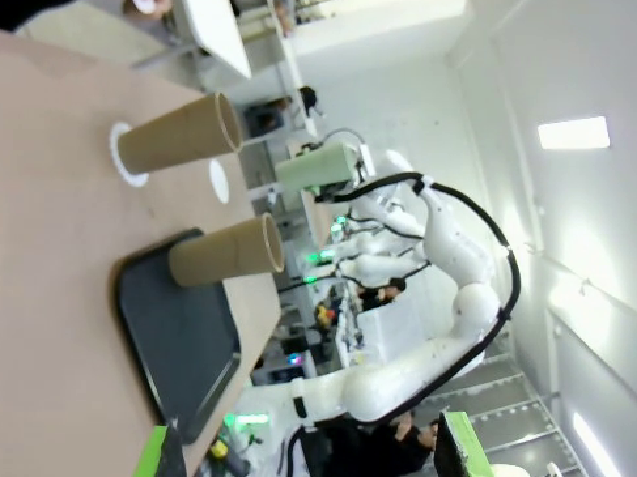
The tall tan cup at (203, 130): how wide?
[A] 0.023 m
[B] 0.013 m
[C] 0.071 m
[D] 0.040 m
[C] 0.071 m
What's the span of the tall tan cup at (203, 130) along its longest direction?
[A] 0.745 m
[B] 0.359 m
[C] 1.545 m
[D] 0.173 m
[D] 0.173 m
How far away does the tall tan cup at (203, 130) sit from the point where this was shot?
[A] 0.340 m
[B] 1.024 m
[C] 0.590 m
[C] 0.590 m
